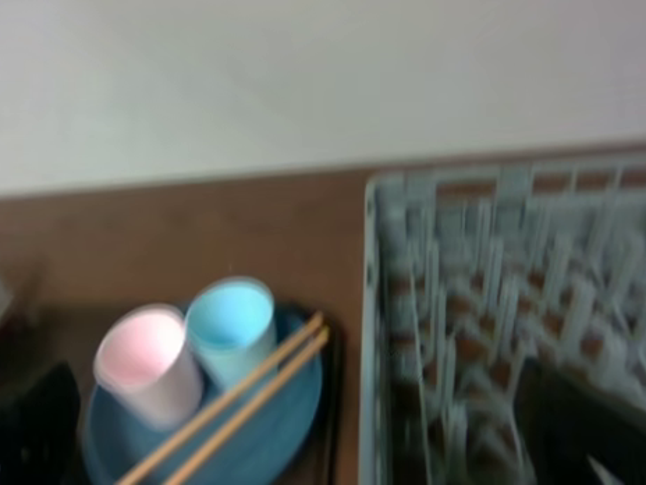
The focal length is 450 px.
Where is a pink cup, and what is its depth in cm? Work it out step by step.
Pixel: (156, 347)
Endpoints: (128, 314), (164, 428)
Span in pixels = √((164 − 128)² + (428 − 314)²) = 120 px
True span ≈ 10.4 cm
Distance = focal length × true span / span in pixels = 450 × 10.4 / 120 = 39.0 cm
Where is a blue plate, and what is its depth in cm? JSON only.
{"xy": [252, 459], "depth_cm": 36.4}
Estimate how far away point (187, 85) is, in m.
0.657
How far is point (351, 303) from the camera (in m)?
0.485
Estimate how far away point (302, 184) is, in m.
0.685
